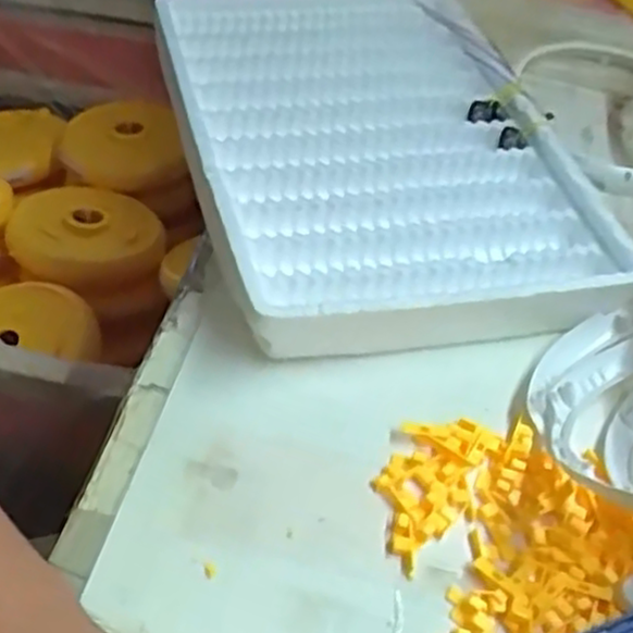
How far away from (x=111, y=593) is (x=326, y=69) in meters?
0.429

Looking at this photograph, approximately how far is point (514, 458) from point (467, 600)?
0.278 ft

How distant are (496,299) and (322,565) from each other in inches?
7.07

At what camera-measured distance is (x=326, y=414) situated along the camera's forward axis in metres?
0.433

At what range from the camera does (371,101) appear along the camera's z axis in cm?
59.4

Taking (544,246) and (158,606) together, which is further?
(544,246)

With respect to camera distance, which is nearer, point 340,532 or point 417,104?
point 340,532

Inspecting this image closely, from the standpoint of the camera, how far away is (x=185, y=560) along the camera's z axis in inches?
14.47

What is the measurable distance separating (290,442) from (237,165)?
7.77 inches

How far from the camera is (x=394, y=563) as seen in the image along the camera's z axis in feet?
1.248

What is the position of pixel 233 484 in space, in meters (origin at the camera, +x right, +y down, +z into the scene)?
(-0.042, 0.085, 0.397)

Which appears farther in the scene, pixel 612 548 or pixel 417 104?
pixel 417 104

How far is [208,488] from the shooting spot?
1.287 ft

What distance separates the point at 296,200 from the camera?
0.514 metres

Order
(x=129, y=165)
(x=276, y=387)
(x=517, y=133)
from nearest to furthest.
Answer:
1. (x=276, y=387)
2. (x=517, y=133)
3. (x=129, y=165)

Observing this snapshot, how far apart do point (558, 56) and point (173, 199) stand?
1.717ft

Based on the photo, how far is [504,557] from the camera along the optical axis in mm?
392

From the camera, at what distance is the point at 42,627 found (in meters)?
0.288

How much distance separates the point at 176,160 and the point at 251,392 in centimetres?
68.8

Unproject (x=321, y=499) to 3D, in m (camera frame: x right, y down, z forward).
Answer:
(0.002, 0.093, 0.398)

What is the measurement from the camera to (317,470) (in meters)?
0.409

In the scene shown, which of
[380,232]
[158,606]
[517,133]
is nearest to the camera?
[158,606]

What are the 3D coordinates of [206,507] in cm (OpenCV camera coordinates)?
(-5.5, 9.5, 38.6)
